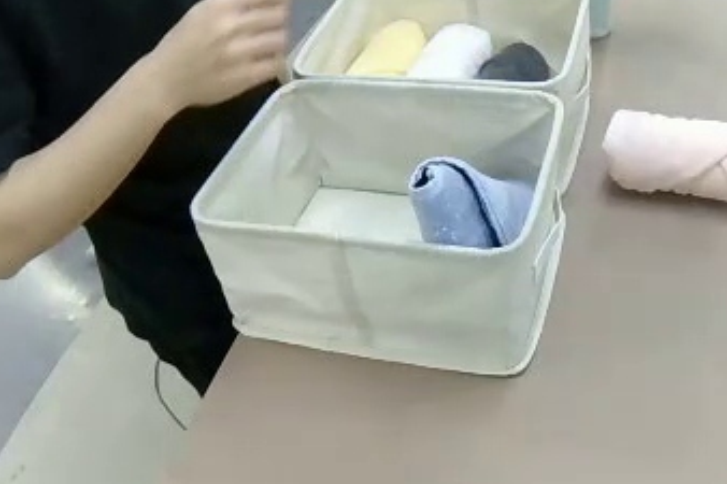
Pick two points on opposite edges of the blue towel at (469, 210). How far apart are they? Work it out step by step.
Actual size ≈ 6.0 cm
Edges: (466, 247), (474, 167)
Apparent size = √((474 − 466)² + (247 − 167)²) = 80 px
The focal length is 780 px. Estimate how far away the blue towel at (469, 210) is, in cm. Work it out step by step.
Distance from the camera = focal length × actual size / apparent size = 780 × 6.0 / 80 = 58.5 cm
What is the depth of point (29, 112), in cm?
59.5
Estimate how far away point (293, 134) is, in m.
0.761
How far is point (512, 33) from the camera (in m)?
0.885
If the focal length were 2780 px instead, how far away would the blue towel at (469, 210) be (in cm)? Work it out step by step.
Distance from the camera = focal length × actual size / apparent size = 2780 × 6.0 / 80 = 208.5 cm
